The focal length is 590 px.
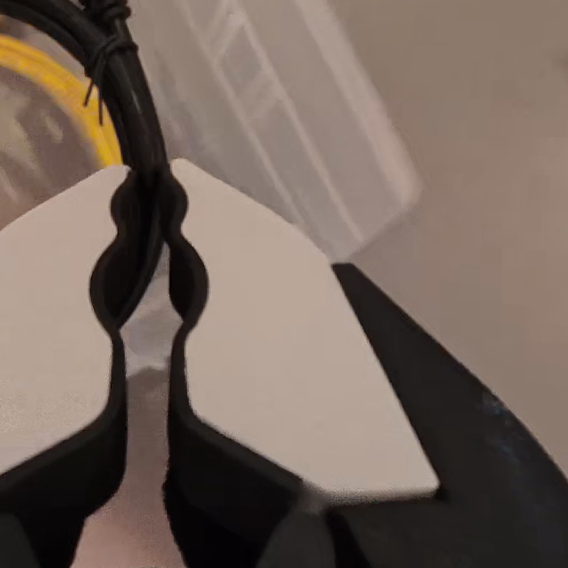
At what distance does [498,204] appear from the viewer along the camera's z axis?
0.268m

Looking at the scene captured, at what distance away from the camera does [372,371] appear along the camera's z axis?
0.083 m

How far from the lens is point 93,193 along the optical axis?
0.347 feet

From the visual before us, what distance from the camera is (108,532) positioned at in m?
0.220

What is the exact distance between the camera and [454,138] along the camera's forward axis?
10.29 inches

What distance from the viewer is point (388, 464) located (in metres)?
0.073
